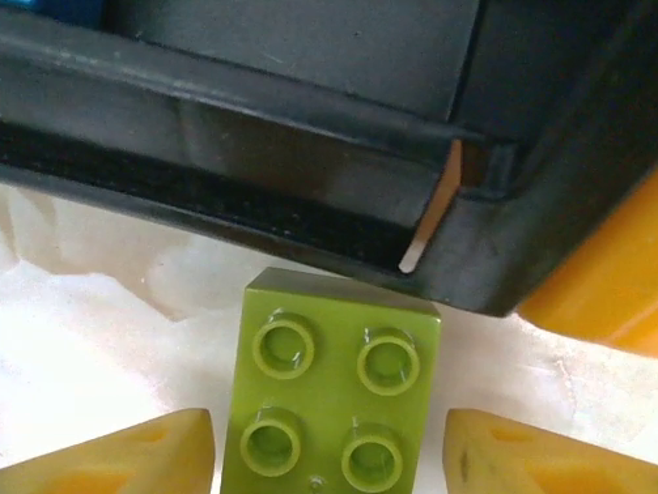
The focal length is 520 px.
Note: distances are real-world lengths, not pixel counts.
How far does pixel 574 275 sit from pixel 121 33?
87mm

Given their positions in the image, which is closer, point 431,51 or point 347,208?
point 347,208

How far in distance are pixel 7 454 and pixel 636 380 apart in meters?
0.13

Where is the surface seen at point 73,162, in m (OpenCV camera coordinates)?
(-0.034, -0.011, 0.067)

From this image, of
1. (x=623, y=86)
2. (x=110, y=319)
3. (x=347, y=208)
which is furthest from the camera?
(x=110, y=319)

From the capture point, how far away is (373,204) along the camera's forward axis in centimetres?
5.8

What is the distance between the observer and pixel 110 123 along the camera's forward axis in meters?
0.06

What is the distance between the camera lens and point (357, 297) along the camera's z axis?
8.4cm

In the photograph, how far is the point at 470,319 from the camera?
100mm

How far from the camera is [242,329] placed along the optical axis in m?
0.08

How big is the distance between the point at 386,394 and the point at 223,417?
4.1 centimetres

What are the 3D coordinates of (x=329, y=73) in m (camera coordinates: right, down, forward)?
(0.000, -0.032, 0.093)

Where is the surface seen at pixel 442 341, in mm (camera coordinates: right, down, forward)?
(22, 18, 101)

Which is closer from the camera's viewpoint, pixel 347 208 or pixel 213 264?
pixel 347 208

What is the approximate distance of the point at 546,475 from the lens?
0.233 feet

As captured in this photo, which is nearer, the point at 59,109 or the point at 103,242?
the point at 59,109

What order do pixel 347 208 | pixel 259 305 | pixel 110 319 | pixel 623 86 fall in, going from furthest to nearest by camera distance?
pixel 110 319 → pixel 259 305 → pixel 347 208 → pixel 623 86

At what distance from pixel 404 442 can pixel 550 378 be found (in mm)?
36

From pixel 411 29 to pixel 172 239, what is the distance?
6.0cm

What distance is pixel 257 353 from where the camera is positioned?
8.0 cm

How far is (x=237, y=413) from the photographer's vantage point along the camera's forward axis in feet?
0.28

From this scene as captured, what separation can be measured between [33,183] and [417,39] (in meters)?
0.07

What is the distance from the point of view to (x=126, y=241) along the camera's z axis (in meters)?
0.10
